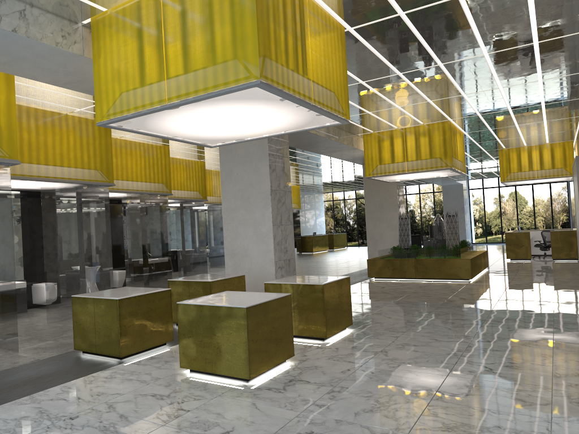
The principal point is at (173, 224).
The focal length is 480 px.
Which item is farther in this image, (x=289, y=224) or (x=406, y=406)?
(x=289, y=224)

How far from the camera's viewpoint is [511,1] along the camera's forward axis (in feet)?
26.7

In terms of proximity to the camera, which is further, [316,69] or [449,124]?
[449,124]

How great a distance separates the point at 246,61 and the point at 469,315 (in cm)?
898

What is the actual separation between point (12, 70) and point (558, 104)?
56.5 feet

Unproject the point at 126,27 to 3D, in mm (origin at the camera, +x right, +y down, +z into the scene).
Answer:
(-709, -3085, 7576)

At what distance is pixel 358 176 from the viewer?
119 feet

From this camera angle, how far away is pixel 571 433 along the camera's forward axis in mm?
4995

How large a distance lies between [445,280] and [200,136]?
13.8m

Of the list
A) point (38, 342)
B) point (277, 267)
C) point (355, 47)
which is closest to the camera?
point (355, 47)

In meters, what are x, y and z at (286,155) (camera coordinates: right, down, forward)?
(3.39, -2.06, 14.32)

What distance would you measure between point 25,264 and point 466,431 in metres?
13.5

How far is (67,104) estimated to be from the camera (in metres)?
13.1

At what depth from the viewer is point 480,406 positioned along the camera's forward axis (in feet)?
19.1

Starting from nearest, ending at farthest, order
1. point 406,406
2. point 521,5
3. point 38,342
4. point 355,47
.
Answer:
point 406,406 → point 521,5 → point 355,47 → point 38,342

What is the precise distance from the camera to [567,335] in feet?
29.7

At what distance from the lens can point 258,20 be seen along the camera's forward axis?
20.3 feet

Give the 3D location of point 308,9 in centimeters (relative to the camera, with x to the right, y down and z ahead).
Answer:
(214, -335, 754)

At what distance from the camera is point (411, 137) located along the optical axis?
18340 millimetres

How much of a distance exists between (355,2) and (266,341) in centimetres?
568

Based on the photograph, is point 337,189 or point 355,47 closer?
point 355,47

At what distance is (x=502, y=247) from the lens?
3670cm

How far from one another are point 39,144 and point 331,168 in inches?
863
